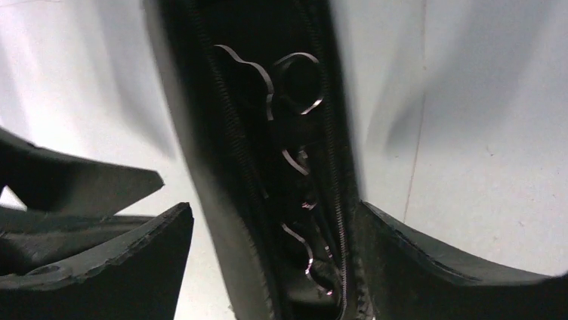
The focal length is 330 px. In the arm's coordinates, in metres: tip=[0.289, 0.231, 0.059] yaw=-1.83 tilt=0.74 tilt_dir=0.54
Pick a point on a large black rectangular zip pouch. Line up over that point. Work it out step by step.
Large black rectangular zip pouch: at (244, 41)
Going straight down, the gripper lands at: (308, 181)
Gap right in the picture ≈ -0.039 m
Gap up in the picture ≈ 0.069 m
Picture right, in the arm's axes = (cos(yaw), sin(yaw)) = (cos(-1.83), sin(-1.83)) = (-0.256, -0.967)
Picture up, in the arm's axes = (-sin(yaw), cos(yaw)) = (0.967, -0.256)
Move = gap right × picture right + gap up × picture up = -0.039 × (-0.256, -0.967) + 0.069 × (0.967, -0.256) = (0.077, 0.020) m
Goal = tip + move = (0.289, 0.231) + (0.077, 0.020) = (0.366, 0.251) m
Length of the move = √(0.077² + 0.020²) = 0.080 m
Lined up before the move (within 0.02 m)? 0.080 ≥ 0.02, so no
